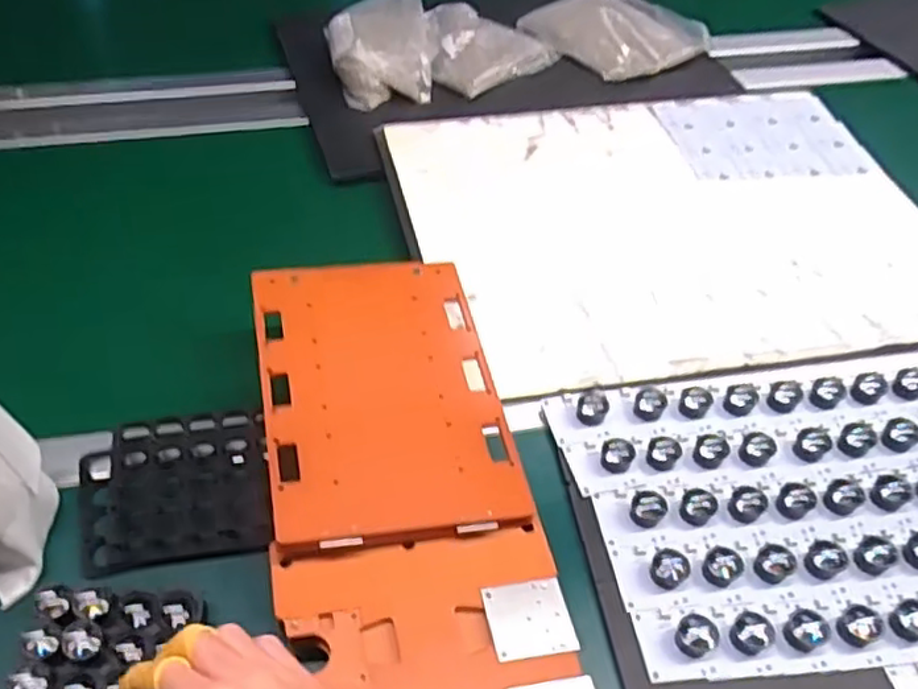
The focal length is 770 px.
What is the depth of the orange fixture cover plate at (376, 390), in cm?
53.7
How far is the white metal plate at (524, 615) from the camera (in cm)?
45.2
